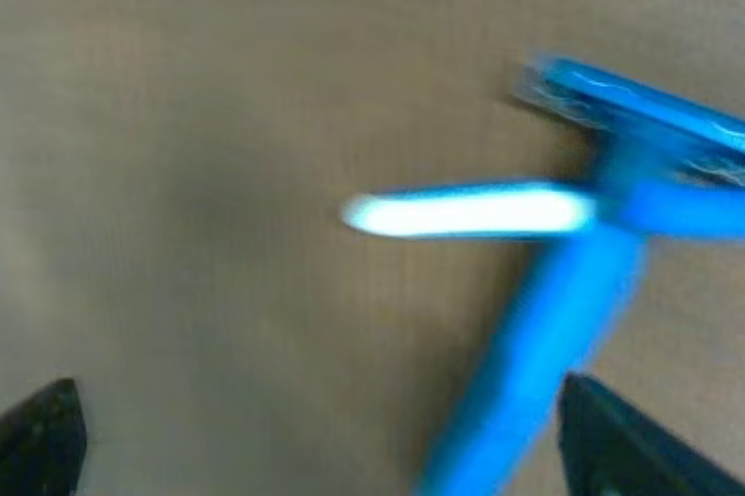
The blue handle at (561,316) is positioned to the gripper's right.
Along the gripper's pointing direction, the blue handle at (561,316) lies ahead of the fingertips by 3 cm.
